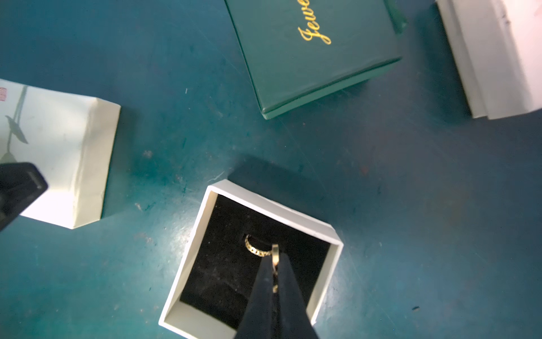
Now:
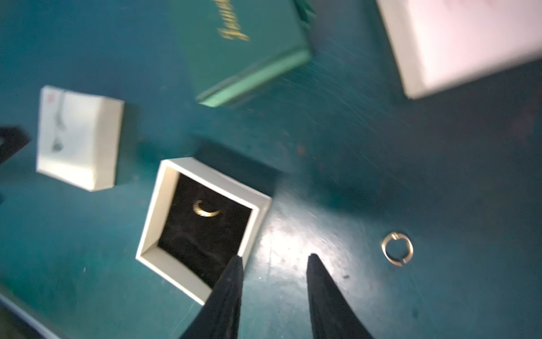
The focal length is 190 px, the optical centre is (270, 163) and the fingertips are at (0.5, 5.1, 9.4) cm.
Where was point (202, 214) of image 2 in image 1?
[257, 254]
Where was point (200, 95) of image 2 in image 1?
[269, 104]
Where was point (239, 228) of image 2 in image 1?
[307, 268]
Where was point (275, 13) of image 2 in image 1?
[368, 20]
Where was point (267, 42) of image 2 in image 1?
[358, 49]
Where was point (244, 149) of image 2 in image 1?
[295, 169]
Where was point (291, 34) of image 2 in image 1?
[386, 44]
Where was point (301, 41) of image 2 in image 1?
[397, 52]
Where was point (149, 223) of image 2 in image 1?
[180, 274]
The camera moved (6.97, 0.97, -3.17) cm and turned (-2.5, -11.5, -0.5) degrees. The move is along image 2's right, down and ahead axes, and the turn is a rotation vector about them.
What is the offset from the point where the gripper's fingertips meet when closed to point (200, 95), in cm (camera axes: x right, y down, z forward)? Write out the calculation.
Match in image 1: (269, 104)
Lens distortion: small
Without the rotation = (269, 104) rotated by (2.5, 11.5, 0.5) degrees = (308, 94)
Parallax in x = 308 - 200 = 108 px
Pixels from centre = 308 - 270 = 38 px
Depth = (focal length × move right - pixels from centre × move ahead) / parallax = (190 × 6.97 - 38 × (-3.17)) / 108 = (1324.3 - (-120.46)) / 108 = 1444.76 / 108 = 13.4 cm
Right of the camera ≈ -4.9 cm
Down from the camera ≈ -4.4 cm
Offset = (right, down, depth) - fingertips = (-4.9, -4.4, 13.4) - (0.5, 5.1, 9.4) = (-5.4, -9.5, 4.0) cm
Between the fingers? no
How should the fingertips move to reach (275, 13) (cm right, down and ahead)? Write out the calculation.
Match in image 1: (368, 20)
Lens distortion: small
Without the rotation = (368, 20) rotated by (2.5, 11.5, 0.5) degrees = (430, -15)
Parallax in x = 430 - 275 = 155 px
Pixels from centre = 430 - 270 = 160 px
Depth = (focal length × move right - pixels from centre × move ahead) / parallax = (190 × 6.97 - 160 × (-3.17)) / 155 = (1324.3 - (-507.2)) / 155 = 1831.5 / 155 = 11.8 cm
Right of the camera ≈ 0.3 cm
Down from the camera ≈ -8.7 cm
Offset = (right, down, depth) - fingertips = (0.3, -8.7, 11.8) - (0.5, 5.1, 9.4) = (-0.2, -13.8, 2.4) cm
Between the fingers? no
